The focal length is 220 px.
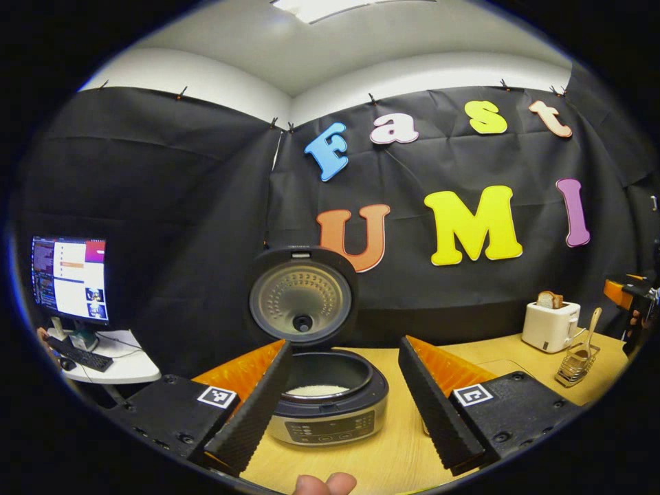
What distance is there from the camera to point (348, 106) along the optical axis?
1006 mm

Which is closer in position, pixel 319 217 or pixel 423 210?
pixel 423 210

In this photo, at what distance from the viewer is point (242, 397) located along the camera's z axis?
69 millimetres

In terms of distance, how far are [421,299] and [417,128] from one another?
30.73 inches

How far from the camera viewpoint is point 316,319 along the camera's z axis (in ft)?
1.335

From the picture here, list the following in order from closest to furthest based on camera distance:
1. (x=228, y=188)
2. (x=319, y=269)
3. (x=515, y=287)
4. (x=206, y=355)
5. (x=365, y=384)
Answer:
(x=365, y=384) < (x=319, y=269) < (x=515, y=287) < (x=206, y=355) < (x=228, y=188)

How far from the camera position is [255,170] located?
1.034 meters

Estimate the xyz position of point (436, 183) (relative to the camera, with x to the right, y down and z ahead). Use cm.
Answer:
(37.6, -26.1, 67.8)

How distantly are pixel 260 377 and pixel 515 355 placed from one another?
0.681 metres

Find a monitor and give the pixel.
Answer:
[69, 278]

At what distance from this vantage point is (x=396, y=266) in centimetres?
73.5

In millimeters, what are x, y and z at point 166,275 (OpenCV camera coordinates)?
(-663, 122, 686)

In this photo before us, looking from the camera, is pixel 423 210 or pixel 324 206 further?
pixel 324 206

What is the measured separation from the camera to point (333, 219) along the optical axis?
0.917 metres

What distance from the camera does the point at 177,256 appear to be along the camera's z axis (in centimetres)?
73.2

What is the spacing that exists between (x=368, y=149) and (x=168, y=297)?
3.633 feet

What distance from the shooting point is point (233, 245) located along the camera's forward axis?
35.78 inches

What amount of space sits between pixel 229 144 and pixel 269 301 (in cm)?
95.0
